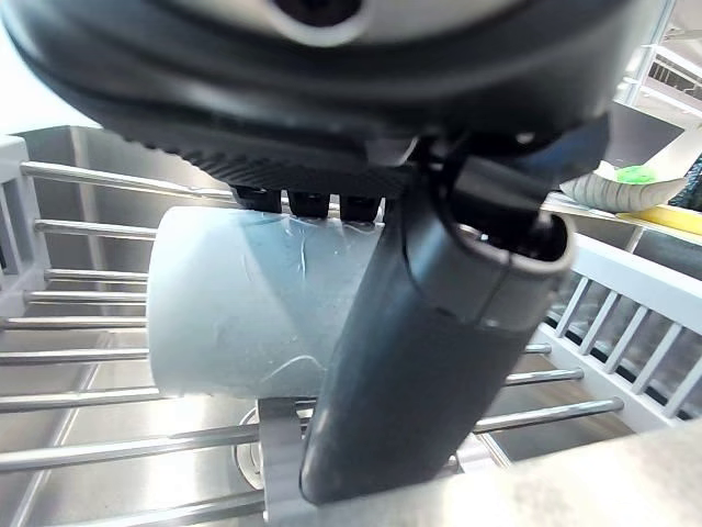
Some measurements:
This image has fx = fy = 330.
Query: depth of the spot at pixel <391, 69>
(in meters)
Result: 0.044 m
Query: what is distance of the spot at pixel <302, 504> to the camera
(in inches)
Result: 3.9 in
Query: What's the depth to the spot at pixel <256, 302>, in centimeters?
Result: 10.2 cm
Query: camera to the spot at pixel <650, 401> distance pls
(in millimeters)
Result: 192 mm
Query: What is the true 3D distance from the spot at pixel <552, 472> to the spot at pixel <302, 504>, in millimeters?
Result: 69 mm
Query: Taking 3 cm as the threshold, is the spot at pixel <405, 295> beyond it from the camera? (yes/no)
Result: Yes
